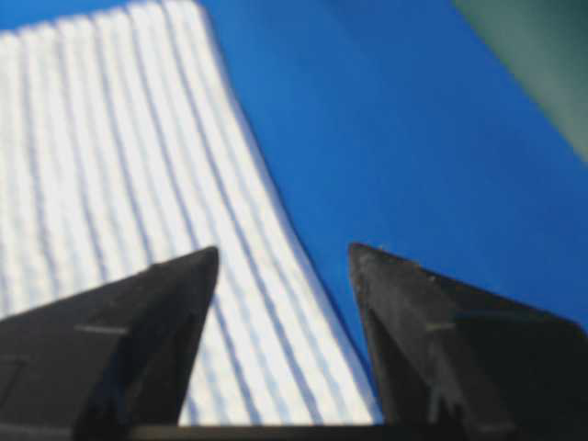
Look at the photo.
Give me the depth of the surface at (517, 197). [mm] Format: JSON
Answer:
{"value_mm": 371}
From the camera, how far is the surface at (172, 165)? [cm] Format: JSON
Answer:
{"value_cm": 37.8}
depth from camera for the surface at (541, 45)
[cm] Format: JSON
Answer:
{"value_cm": 43.2}
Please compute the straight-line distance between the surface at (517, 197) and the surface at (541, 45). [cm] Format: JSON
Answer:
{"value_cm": 13.5}
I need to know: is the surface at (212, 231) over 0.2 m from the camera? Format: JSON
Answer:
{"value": true}
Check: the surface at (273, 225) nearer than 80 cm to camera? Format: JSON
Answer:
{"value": true}
